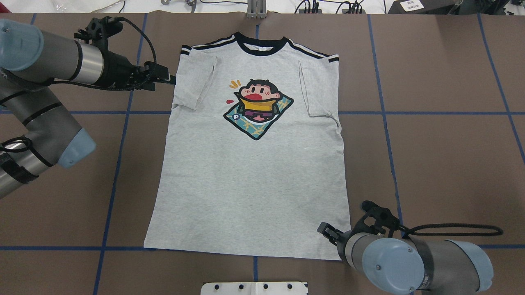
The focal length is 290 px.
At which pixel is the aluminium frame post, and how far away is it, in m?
(256, 9), 0.992 m
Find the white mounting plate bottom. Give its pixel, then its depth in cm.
(209, 288), 71.1 cm
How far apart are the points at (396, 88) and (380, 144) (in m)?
0.213
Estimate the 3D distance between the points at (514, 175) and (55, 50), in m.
1.165
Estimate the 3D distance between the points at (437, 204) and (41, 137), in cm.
95.2
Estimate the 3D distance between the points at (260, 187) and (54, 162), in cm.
48.1
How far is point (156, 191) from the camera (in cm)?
80.8
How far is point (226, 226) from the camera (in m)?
0.771
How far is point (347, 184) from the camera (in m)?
0.821
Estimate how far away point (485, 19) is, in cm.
103.9
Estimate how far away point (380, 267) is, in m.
0.417
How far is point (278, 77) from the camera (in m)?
0.943
